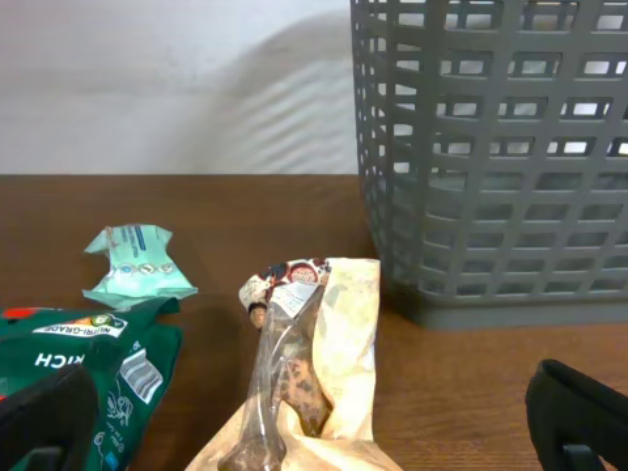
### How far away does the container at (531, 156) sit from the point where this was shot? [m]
Somewhere near 0.243 m.

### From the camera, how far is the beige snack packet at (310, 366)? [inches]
Estimated at 9.6 in.

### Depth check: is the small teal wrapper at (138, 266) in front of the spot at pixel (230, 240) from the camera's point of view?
Yes

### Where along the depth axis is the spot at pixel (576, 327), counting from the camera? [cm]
Roughly 34.8 cm from the viewpoint.

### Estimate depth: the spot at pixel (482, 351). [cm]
The camera is 32.8 cm from the spot at pixel (482, 351).

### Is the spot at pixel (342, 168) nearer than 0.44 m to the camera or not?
No

